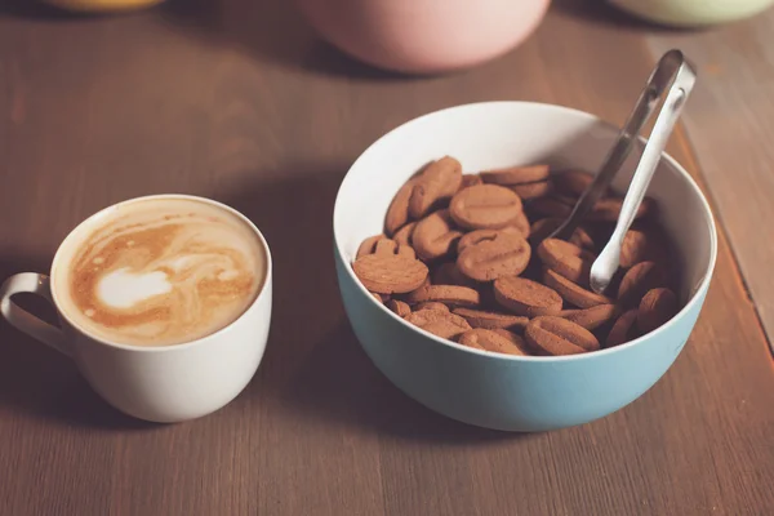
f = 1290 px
What distance is the blue bowl at pixel (507, 373) from the camera at? Reply in plain English.

Roughly 48.1 cm from the viewpoint.

What distance is the spot at (710, 8) from the camera at? Reply in plain English.

Roughly 72.9 cm from the viewpoint.

What distance is the pile of cookie from the camera at? Reply in plain English.

Roughly 54.8 cm from the viewpoint.

